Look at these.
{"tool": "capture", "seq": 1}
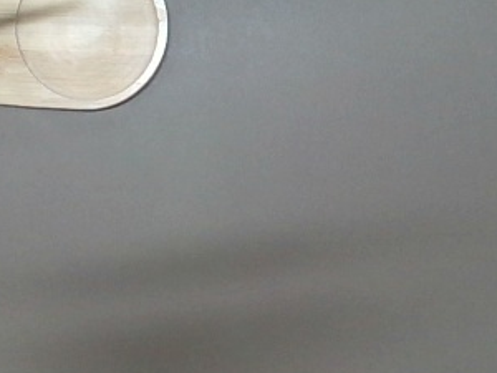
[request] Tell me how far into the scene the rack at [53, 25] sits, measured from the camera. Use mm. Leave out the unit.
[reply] 518
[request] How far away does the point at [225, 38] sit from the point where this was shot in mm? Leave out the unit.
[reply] 539
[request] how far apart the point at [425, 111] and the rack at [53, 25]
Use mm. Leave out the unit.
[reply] 318
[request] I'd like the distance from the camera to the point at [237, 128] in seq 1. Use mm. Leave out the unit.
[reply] 548
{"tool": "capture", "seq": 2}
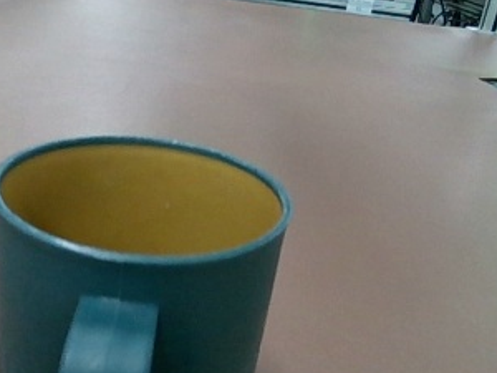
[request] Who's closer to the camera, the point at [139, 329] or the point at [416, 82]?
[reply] point at [139, 329]
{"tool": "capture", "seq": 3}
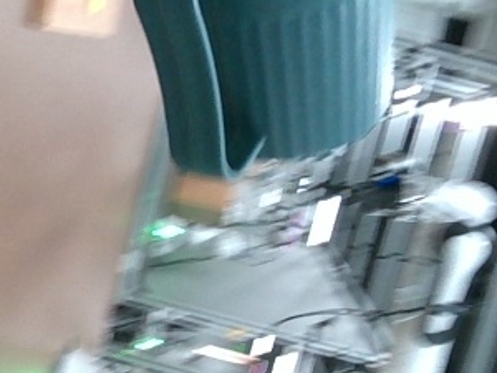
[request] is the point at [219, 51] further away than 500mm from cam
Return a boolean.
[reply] false
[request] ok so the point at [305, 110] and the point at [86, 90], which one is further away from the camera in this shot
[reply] point at [86, 90]
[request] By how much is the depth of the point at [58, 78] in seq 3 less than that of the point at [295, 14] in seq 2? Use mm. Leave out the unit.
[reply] 579
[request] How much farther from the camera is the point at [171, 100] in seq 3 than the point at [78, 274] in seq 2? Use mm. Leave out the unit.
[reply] 52
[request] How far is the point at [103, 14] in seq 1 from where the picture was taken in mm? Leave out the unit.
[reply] 520
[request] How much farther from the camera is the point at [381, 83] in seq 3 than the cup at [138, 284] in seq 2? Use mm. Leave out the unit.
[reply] 78
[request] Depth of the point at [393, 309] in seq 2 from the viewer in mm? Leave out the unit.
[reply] 321
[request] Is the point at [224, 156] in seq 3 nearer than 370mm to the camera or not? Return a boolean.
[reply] true
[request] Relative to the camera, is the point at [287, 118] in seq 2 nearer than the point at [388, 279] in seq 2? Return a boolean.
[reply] false
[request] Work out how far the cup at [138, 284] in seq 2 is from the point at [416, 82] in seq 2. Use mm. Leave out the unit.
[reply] 801
